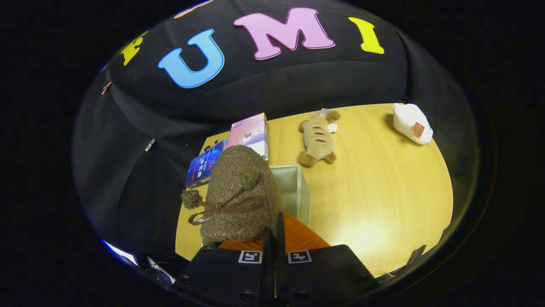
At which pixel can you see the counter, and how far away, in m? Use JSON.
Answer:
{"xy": [383, 192], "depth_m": 0.301}

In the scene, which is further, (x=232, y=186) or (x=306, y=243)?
(x=232, y=186)

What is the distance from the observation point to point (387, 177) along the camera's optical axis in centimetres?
31.9

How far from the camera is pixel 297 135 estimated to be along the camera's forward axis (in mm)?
556

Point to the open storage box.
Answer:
[294, 192]

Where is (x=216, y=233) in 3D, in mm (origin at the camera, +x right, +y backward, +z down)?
(-49, -90, 69)

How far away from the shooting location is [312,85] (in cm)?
54.3

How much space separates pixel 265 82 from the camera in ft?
1.741

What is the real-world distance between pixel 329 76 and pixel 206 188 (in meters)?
0.790

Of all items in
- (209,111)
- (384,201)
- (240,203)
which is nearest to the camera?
(240,203)

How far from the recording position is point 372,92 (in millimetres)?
536

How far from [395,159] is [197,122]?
3.321ft

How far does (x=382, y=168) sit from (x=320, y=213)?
251 mm

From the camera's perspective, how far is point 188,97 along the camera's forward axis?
22.33 inches

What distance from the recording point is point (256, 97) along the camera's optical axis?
1.966 ft

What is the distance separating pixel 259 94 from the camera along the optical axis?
1.922ft

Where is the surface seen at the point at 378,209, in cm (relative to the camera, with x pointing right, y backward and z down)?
(27.5, -27.9, 15.6)

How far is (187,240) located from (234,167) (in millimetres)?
570

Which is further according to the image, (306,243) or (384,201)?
(384,201)
